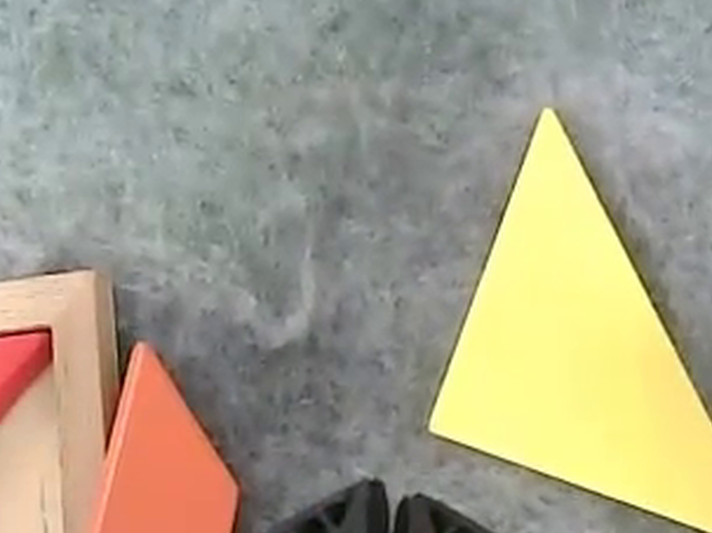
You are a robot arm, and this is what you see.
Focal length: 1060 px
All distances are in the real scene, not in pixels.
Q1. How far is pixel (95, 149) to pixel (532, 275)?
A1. 9.9 cm

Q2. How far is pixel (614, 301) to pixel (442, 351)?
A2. 3.6 cm

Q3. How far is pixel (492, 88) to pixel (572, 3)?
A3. 2.5 cm

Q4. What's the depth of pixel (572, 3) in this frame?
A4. 22.8 cm

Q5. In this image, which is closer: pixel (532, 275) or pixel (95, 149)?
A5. pixel (532, 275)

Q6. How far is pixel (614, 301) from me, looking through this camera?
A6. 20.3 cm

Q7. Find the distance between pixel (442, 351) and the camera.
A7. 21.4 cm

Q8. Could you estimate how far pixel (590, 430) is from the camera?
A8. 19.7 cm

